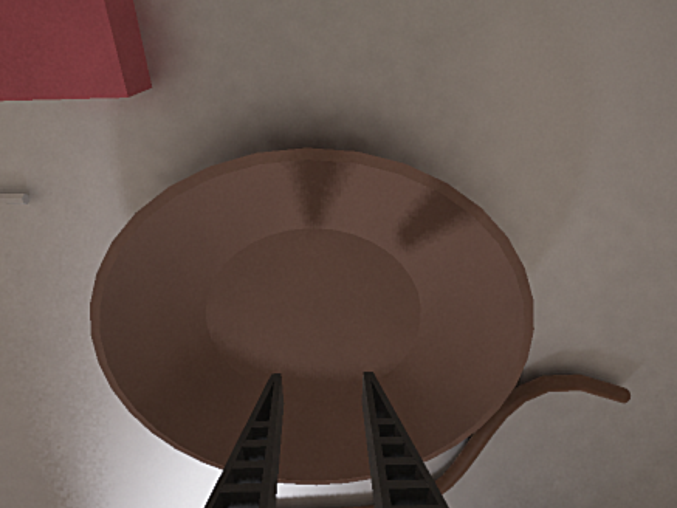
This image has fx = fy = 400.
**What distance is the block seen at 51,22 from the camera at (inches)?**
approx. 3.5 in

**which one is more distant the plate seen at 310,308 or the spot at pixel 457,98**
the plate seen at 310,308

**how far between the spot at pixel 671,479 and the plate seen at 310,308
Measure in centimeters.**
approx. 22.2 cm

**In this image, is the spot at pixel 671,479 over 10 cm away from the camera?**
yes

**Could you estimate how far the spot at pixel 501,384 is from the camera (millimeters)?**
approx. 147 mm

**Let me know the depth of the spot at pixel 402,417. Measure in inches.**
approx. 6.6 in

